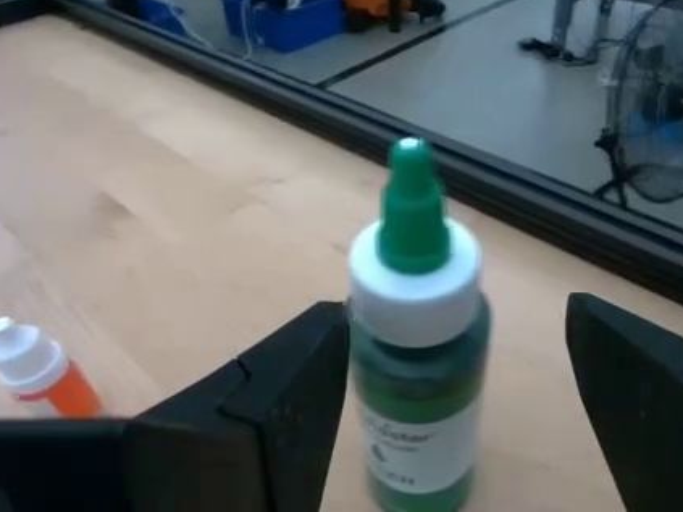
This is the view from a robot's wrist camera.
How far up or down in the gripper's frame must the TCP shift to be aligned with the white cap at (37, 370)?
The up/down move of the end effector in its own frame that lines it up with the white cap at (37, 370) is 0.045 meters down.
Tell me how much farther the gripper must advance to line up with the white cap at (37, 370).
Ignoring sideways offset, the white cap at (37, 370) is ahead of the fingertips along the gripper's axis by 0.042 meters.
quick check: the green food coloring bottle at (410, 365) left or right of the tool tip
The green food coloring bottle at (410, 365) lies to the gripper's left.
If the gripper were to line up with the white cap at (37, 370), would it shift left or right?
In this image, the white cap at (37, 370) sits on the gripper's left.
